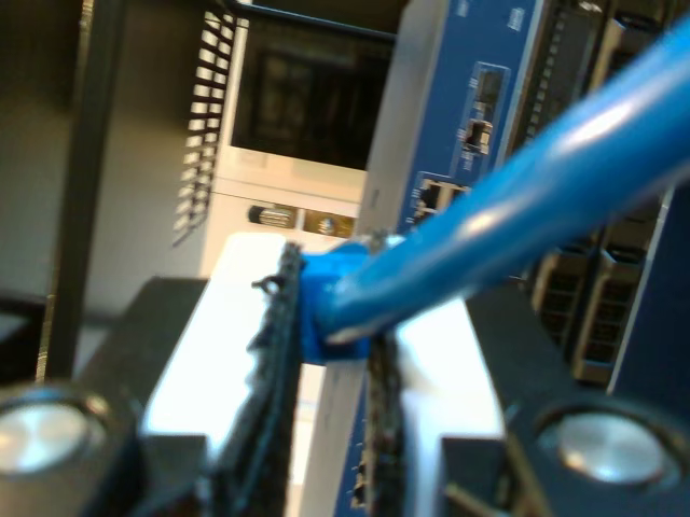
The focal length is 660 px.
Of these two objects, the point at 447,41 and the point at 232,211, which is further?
the point at 232,211

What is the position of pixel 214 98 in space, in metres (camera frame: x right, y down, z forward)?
(-0.127, -0.144, 0.602)

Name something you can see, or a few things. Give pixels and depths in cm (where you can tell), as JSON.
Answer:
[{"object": "blue switch", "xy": [474, 107], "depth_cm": 32.4}, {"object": "cable", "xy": [518, 205]}]

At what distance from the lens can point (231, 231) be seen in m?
2.757

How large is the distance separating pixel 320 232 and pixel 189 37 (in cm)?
232.5

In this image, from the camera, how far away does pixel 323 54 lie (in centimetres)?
243.0

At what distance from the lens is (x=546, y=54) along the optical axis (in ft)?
1.023

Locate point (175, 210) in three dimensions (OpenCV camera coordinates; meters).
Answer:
(-0.147, -0.038, 0.544)

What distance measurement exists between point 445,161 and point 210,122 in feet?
1.115

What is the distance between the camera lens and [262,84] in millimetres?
2457

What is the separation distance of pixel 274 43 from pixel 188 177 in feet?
6.518

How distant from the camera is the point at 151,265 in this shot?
0.505 meters

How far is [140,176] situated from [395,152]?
0.540ft

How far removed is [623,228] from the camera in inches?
12.99

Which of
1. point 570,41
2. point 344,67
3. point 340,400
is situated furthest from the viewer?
point 344,67

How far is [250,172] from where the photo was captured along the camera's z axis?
264.8 centimetres

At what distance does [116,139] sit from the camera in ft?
1.191

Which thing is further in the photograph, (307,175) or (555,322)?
(307,175)
